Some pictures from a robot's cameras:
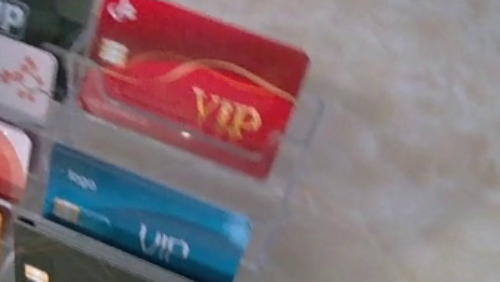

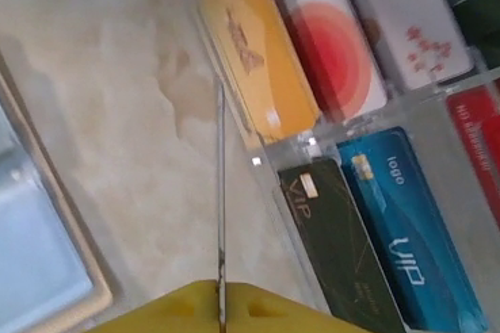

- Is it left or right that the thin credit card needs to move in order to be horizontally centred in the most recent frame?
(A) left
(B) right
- A
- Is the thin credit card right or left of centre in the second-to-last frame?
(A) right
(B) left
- B
